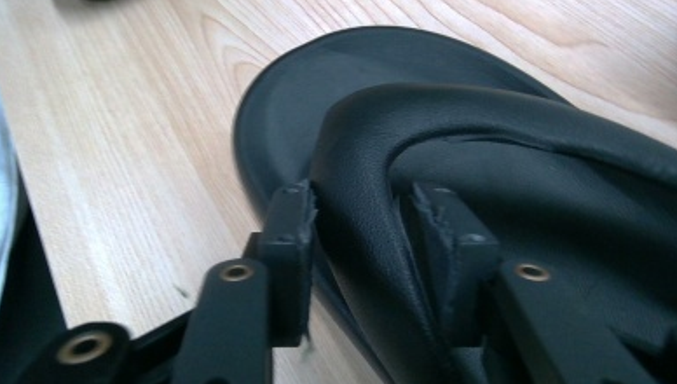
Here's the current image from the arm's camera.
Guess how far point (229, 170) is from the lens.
Its depth is about 0.174 m.

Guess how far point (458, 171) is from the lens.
Its depth is about 0.116 m.

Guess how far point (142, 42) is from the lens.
Its depth is about 0.217 m.

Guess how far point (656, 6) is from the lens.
Its depth is about 0.165 m.

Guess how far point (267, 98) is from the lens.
Its depth is about 0.161 m.

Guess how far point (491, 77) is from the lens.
Its depth is about 0.157 m.

